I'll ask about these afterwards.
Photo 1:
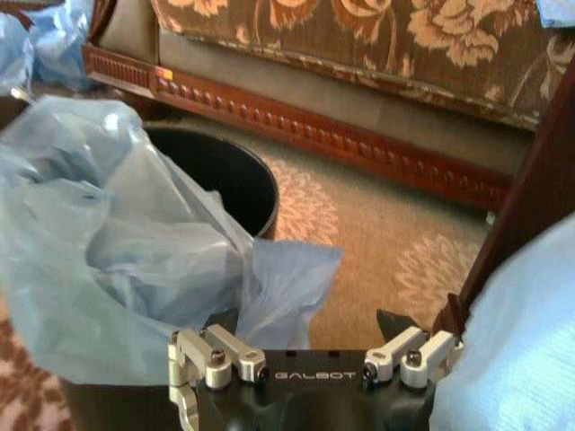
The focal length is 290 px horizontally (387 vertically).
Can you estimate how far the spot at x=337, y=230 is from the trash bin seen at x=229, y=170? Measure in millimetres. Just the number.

435

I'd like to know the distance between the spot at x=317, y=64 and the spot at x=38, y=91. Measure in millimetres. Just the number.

1008

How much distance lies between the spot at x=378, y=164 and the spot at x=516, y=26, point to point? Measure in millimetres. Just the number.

361

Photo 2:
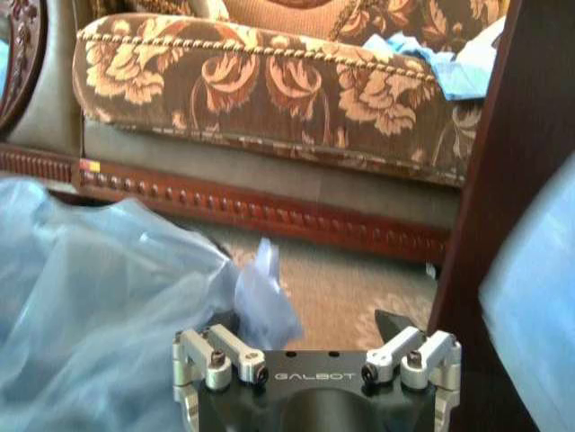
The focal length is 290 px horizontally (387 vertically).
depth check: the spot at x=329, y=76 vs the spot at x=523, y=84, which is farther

spot at x=329, y=76

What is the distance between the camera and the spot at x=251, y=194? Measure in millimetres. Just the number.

824

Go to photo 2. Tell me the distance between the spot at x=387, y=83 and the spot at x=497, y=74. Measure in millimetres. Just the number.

303

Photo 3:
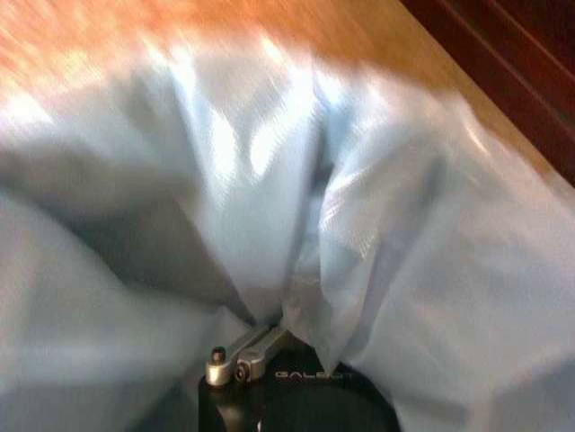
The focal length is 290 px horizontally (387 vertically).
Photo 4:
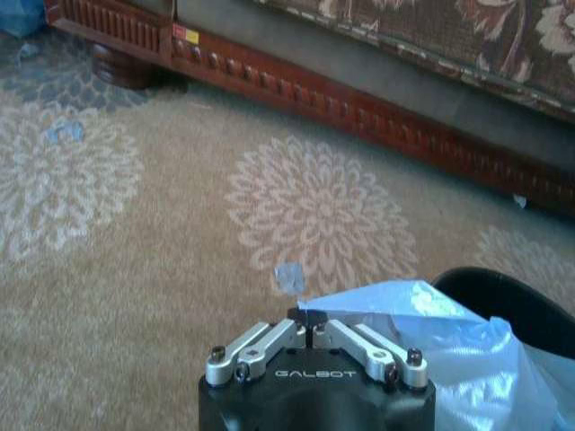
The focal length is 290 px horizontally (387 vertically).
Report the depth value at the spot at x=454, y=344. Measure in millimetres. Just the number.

163

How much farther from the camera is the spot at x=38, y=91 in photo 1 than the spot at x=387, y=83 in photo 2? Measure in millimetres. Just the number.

330

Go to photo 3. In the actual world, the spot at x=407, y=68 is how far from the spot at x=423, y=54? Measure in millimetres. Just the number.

31

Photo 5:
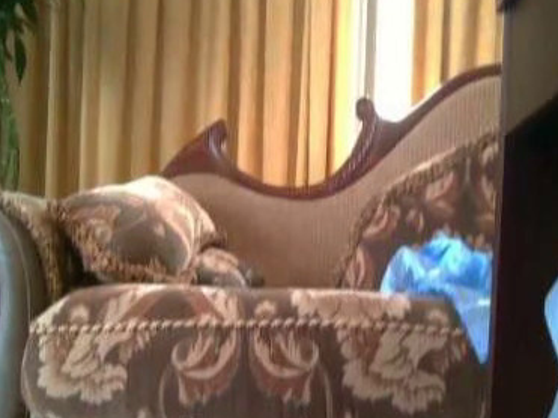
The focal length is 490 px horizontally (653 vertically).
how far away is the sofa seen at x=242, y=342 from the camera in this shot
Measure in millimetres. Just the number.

925

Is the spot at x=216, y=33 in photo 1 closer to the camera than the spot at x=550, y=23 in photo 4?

no

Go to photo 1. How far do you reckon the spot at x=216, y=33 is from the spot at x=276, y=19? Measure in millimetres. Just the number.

159

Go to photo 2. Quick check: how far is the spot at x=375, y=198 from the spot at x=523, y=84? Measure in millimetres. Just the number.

452

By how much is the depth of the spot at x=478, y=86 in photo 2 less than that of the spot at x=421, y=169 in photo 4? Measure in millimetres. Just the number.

217

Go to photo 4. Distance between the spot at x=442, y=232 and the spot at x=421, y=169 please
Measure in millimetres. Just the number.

215

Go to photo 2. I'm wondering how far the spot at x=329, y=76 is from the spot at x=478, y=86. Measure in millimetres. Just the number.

361

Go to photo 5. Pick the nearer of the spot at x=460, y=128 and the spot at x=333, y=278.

spot at x=333, y=278

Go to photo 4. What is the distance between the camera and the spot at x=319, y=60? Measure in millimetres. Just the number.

666

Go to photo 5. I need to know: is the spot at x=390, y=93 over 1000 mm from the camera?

yes

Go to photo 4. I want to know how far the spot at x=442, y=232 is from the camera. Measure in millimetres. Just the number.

754

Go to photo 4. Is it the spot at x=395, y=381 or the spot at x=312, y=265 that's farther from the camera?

spot at x=312, y=265

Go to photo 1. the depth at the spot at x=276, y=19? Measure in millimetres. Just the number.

691

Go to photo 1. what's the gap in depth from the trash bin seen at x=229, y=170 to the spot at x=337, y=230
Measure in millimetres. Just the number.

379

